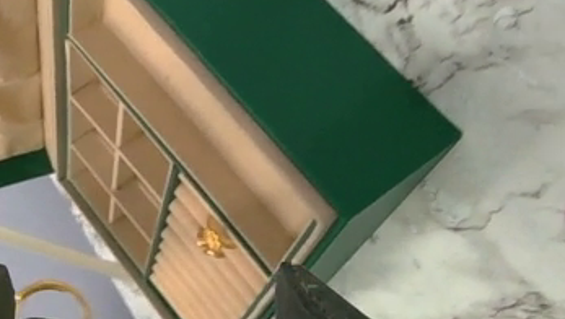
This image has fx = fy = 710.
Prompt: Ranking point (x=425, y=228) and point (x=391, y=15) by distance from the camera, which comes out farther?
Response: point (x=425, y=228)

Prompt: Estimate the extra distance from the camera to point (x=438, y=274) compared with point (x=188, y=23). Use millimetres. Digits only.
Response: 56

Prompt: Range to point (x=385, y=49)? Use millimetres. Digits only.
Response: 267

